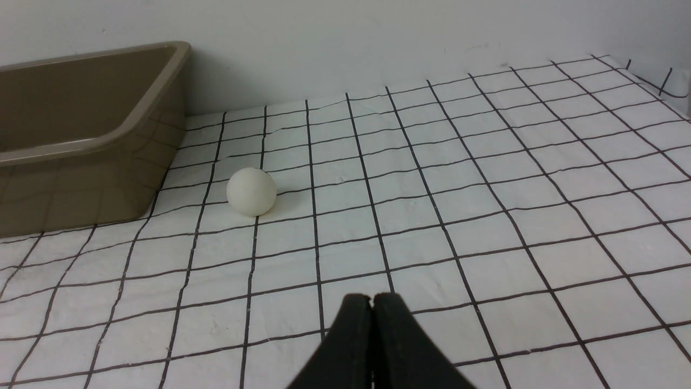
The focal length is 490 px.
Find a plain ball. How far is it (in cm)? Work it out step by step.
Location: (250, 189)
Edge pixels: (227, 184), (275, 199)
Apparent size = √((275 − 227)² + (199 − 184)²) = 50 px
Actual size ≈ 4.1 cm
Depth = focal length × actual size / apparent size = 490 × 4.1 / 50 = 40.2 cm
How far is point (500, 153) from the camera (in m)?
0.44
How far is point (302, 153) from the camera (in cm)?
49.1
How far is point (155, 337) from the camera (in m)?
0.32
